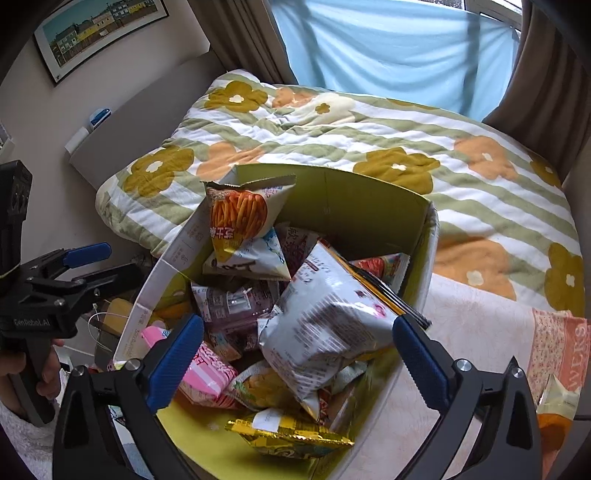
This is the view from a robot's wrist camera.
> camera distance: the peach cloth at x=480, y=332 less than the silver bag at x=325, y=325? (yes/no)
no
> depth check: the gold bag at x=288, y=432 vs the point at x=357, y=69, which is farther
The point at x=357, y=69 is more distant.
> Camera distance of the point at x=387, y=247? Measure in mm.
Roughly 256 mm.
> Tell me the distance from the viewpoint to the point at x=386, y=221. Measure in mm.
About 234 mm.
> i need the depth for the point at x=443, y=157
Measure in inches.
Approximately 24.0 in.
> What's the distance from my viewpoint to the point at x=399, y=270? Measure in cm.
Around 20.4 cm.
